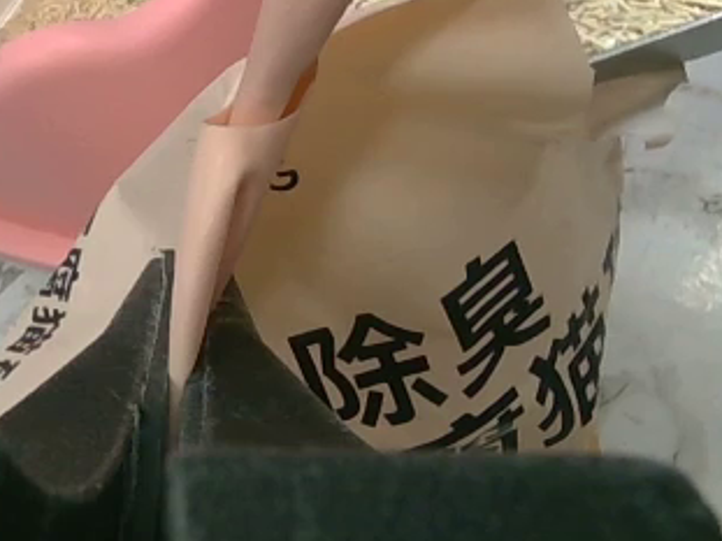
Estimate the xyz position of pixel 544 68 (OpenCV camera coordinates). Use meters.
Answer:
(0.030, -0.034, 0.155)

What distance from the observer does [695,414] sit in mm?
340

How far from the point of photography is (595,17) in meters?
0.211

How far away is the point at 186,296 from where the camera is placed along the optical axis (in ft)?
0.350

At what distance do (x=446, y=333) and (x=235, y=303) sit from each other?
0.177ft

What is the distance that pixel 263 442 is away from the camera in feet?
0.261

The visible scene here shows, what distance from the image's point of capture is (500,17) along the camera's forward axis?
0.494 feet

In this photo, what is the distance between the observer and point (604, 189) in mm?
179

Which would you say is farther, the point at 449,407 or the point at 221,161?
the point at 449,407

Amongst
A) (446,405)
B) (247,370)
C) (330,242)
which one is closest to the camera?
(247,370)

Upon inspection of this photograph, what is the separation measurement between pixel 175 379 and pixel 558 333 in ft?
0.332

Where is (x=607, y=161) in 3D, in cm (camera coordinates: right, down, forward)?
(4.5, -2.1, 17.7)

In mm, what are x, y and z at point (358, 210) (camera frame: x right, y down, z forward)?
(-1, -10, 150)

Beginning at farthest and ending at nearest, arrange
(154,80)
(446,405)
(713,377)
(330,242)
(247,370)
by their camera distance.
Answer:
(713,377)
(154,80)
(446,405)
(330,242)
(247,370)

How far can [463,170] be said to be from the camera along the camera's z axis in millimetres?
156

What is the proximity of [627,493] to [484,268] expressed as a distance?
5.10 inches

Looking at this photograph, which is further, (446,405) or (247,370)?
(446,405)

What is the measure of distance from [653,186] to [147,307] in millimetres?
297

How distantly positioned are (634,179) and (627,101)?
0.672 ft

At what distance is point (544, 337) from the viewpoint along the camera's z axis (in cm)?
17.8

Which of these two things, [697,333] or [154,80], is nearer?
[154,80]

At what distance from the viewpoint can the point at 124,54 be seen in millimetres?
266

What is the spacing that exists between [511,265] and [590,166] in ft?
0.081
